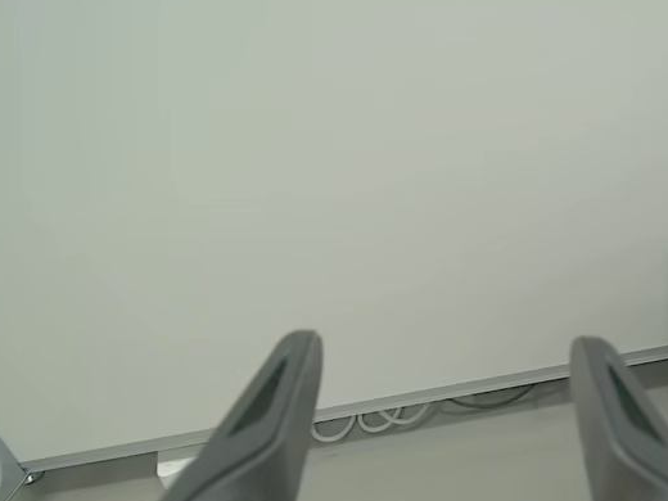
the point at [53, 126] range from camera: 706 mm
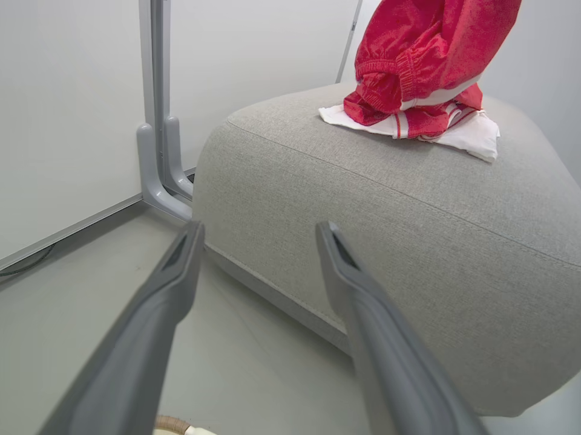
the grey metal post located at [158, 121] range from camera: 641 mm
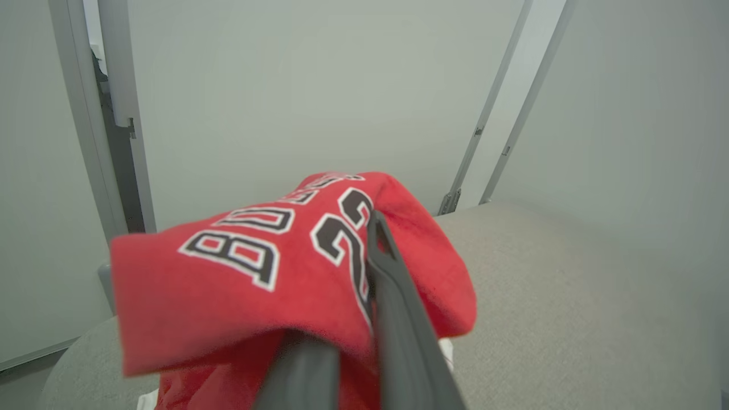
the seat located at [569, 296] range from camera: 457 mm
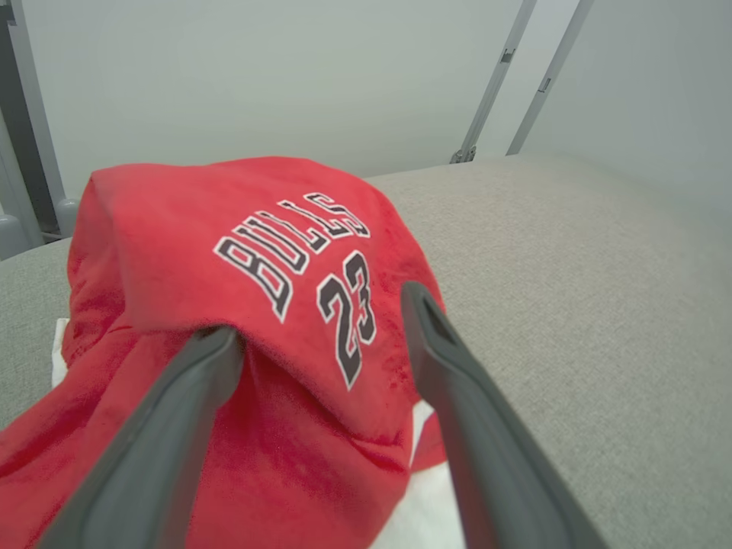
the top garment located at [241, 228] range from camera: 103 mm
